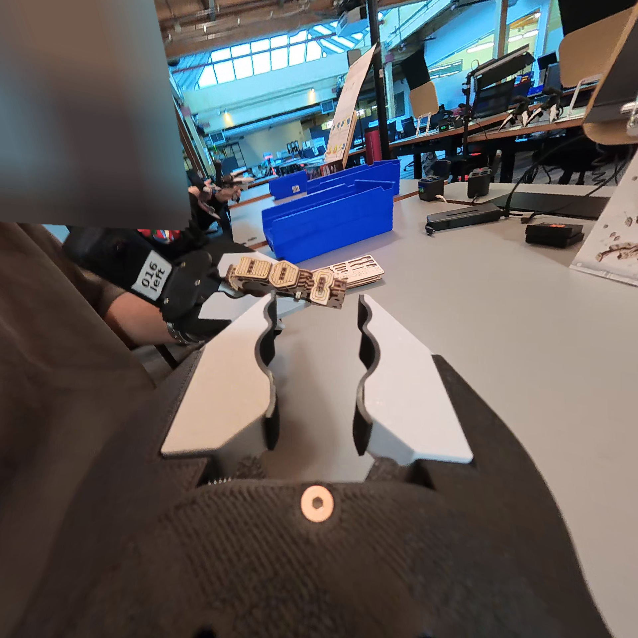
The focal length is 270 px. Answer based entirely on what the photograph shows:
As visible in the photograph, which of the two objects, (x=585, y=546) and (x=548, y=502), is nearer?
(x=548, y=502)

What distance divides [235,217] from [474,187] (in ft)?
3.611

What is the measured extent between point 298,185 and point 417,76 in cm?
170.2

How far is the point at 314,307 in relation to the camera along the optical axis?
16.47 inches

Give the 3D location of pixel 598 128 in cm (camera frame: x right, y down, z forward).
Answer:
(35.1, -23.9, 33.6)

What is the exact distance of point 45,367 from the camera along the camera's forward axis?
21.2cm

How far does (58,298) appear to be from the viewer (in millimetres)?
248

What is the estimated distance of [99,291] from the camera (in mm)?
354

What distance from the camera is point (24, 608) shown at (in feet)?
0.471

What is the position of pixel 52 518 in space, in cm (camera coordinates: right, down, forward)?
(-17.2, 12.8, 17.2)

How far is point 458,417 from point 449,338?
24.2cm

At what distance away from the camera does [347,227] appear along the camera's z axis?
59.2 centimetres

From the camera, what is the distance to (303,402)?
0.264m

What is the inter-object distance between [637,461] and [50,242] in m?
0.527

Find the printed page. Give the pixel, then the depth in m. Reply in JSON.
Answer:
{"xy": [611, 248], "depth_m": 0.305}

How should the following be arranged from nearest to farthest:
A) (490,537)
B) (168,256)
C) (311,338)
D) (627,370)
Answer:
1. (490,537)
2. (627,370)
3. (311,338)
4. (168,256)

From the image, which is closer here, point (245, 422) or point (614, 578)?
point (245, 422)

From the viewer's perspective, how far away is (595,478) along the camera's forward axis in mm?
160
